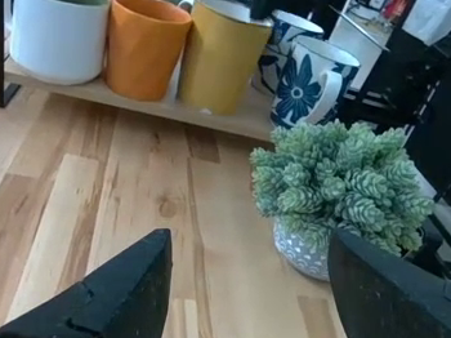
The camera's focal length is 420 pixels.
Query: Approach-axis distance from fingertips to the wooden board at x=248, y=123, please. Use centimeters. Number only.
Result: 41.9
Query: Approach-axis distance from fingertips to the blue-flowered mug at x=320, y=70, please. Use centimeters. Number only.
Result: 38.5
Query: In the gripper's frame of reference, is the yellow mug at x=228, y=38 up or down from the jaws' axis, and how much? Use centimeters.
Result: 4.2 up
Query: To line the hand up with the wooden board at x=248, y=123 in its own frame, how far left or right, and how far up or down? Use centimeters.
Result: 2.6 right; 6.1 down
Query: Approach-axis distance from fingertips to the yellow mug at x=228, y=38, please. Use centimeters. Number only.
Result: 37.2
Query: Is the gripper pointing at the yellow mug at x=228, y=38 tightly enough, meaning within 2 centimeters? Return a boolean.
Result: false
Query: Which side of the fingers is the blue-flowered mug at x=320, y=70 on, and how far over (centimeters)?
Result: 10.3 right
